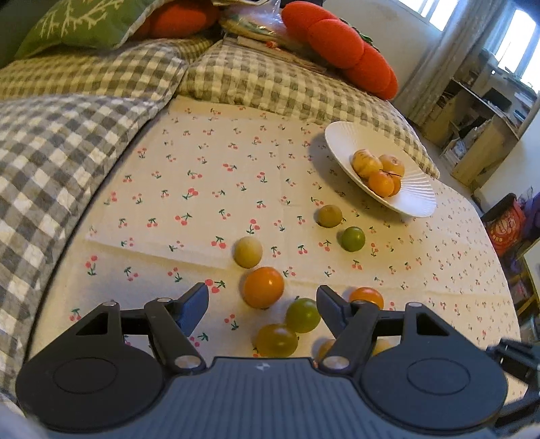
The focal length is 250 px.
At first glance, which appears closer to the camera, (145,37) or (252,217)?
(252,217)

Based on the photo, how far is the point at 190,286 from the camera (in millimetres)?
203

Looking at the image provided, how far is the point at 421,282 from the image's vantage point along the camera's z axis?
280mm

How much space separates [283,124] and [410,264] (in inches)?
11.48

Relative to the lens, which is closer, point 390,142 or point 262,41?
point 390,142

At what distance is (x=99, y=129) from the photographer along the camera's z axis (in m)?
0.219

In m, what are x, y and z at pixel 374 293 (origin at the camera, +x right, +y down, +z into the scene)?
(0.109, 0.059, 0.220)

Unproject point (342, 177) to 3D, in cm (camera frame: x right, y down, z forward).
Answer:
(12.1, -8.3, 36.1)

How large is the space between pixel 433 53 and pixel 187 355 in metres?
2.680

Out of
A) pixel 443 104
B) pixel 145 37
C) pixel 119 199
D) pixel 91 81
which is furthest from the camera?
pixel 443 104

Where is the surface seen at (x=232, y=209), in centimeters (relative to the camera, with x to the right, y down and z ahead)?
(-3.1, -2.4, 26.6)

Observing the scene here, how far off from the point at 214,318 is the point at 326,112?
0.399m

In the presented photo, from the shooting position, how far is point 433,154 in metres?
1.751

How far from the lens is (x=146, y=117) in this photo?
0.265 meters

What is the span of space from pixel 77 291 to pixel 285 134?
0.354 m

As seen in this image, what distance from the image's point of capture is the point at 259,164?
0.322 meters

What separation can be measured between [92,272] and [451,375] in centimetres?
23.8

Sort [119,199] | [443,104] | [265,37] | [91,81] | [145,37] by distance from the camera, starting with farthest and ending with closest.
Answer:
[443,104] → [265,37] → [145,37] → [91,81] → [119,199]

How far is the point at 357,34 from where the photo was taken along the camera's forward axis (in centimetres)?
41.5

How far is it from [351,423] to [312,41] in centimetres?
59.9

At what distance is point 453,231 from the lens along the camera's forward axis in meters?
0.400

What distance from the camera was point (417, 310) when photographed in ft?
0.262

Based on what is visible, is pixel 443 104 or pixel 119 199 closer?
pixel 119 199
